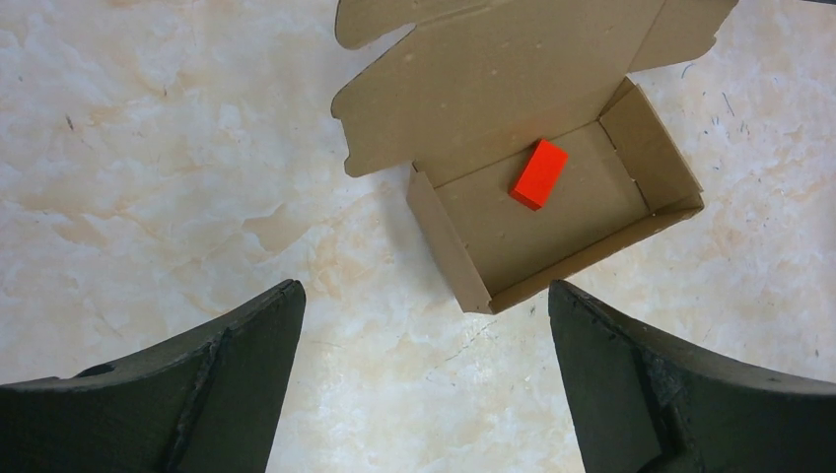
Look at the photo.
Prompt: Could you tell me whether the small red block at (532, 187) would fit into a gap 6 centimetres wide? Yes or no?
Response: Yes

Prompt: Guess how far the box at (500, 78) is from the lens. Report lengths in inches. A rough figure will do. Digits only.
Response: 9

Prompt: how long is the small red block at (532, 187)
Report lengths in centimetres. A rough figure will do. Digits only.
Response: 5

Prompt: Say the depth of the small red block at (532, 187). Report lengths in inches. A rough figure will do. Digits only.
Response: 13

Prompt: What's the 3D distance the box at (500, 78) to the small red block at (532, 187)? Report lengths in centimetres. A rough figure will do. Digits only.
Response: 11

